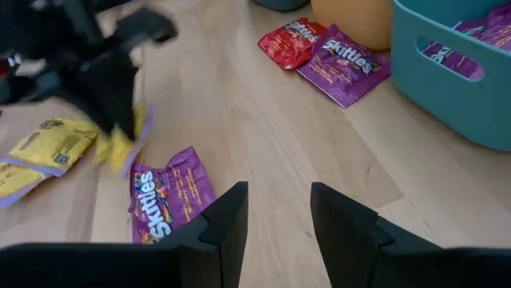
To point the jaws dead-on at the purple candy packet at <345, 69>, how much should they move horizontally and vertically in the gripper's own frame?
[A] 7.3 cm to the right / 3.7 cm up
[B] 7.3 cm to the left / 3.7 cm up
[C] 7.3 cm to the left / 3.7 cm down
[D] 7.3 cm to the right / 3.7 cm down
A
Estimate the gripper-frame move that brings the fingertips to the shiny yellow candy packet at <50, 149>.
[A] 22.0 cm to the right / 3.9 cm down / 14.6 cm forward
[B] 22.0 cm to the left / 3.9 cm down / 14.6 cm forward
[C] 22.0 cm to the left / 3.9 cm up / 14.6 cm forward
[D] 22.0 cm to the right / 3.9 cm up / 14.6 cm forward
B
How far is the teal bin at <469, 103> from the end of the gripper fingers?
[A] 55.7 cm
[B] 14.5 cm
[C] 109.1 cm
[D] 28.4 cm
B
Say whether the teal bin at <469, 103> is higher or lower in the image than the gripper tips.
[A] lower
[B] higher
B
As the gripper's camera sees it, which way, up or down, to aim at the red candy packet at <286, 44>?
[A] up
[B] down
A
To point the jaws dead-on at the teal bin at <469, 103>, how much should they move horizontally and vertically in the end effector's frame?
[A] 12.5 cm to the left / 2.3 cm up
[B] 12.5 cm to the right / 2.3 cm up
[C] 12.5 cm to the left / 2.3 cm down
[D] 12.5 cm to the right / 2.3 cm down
B
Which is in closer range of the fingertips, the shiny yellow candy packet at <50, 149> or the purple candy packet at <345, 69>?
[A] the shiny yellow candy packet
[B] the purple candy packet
B
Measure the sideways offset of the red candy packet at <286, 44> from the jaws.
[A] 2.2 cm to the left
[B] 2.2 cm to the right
B
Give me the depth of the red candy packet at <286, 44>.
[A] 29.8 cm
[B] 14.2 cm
A
